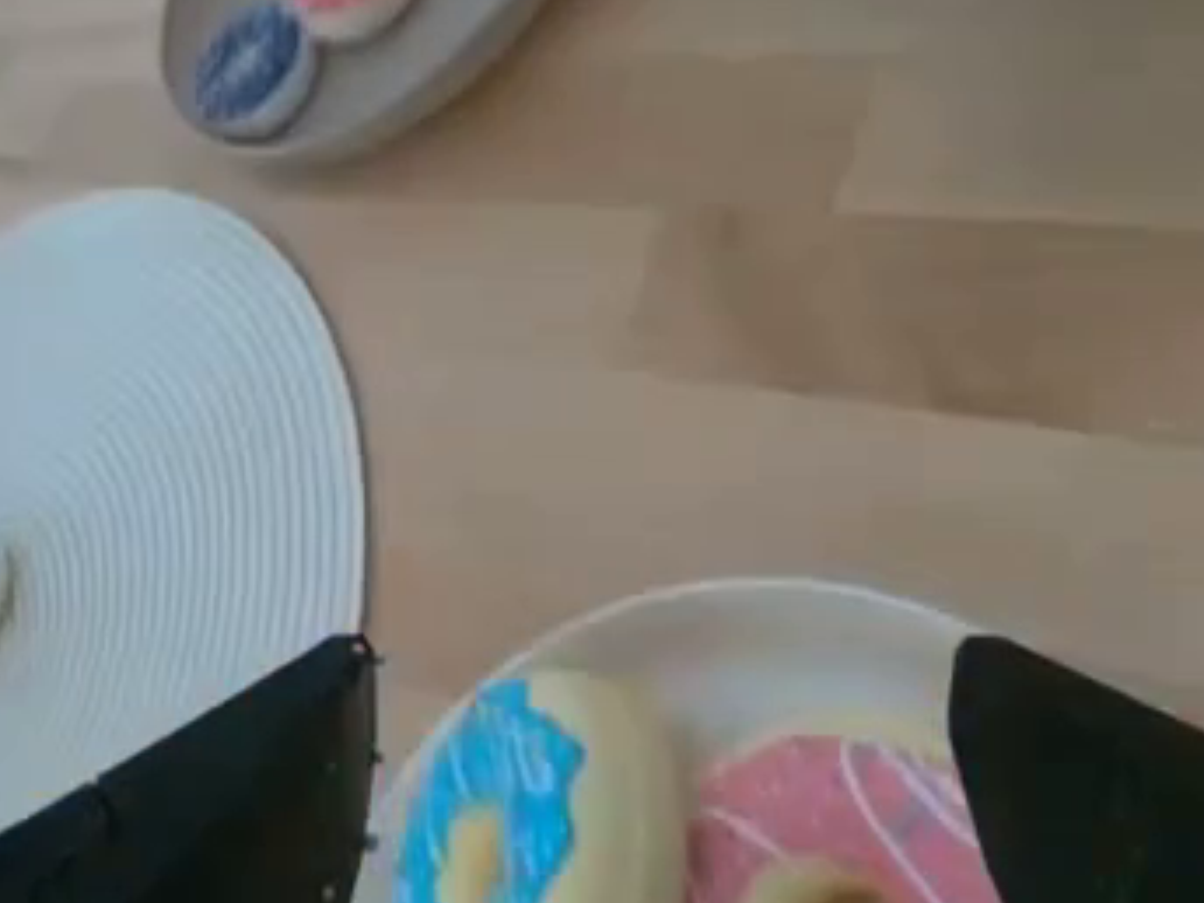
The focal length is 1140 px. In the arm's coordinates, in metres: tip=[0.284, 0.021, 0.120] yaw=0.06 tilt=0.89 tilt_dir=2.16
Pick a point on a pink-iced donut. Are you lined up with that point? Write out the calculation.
Pink-iced donut: at (834, 813)
Going straight down, the gripper lands at: (1012, 814)
Error right in the picture ≈ -0.023 m
Error up in the picture ≈ -0.001 m
Picture right, in the arm's axes = (cos(yaw), sin(yaw)) = (cos(0.06), sin(0.06)) = (0.998, 0.060)
Picture up, in the arm's axes = (-sin(yaw), cos(yaw)) = (-0.060, 0.998)
Move = error right · picture right + error up · picture up = -0.023 · (0.998, 0.060) + (-0.001) · (-0.060, 0.998) = (-0.023, -0.002) m
Target = tip + move = (0.284, 0.021) + (-0.023, -0.002) = (0.261, 0.019) m
Distance to move = √((-0.023)² + (-0.002)²) = 0.023 m
Lined up (within 0.02 m)? 0.023 ≥ 0.02, so no
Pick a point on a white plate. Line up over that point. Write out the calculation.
White plate: at (764, 656)
Going straight down, the gripper lands at: (1012, 814)
Error right in the picture ≈ -0.042 m
Error up in the picture ≈ 0.034 m
Picture right, in the arm's axes = (cos(yaw), sin(yaw)) = (cos(0.06), sin(0.06)) = (0.998, 0.060)
Picture up, in the arm's axes = (-sin(yaw), cos(yaw)) = (-0.060, 0.998)
Move = error right · picture right + error up · picture up = -0.042 · (0.998, 0.060) + 0.034 · (-0.060, 0.998) = (-0.044, 0.031) m
Target = tip + move = (0.284, 0.021) + (-0.044, 0.031) = (0.240, 0.052) m
Distance to move = √((-0.044)² + 0.031²) = 0.054 m
Lined up to begin with (within 0.02 m)? 0.054 ≥ 0.02, so no
